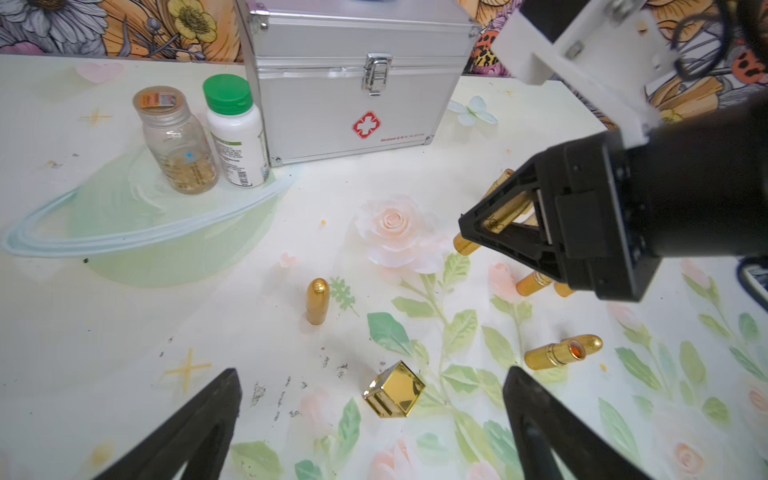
Q1. Need the left-right offset of the square gold-and-black lipstick at (393,389) wrt the fingertips. I need it in cm. Round it.
A1. right 1

Q2. The square gold-and-black lipstick at (393,389): still ahead of the fingertips after they advance 10 centimeters in the direction they face?
A2. No

Q3. To point my fingers straight at the square gold-and-black lipstick at (393,389), up or down in my image?
A3. down

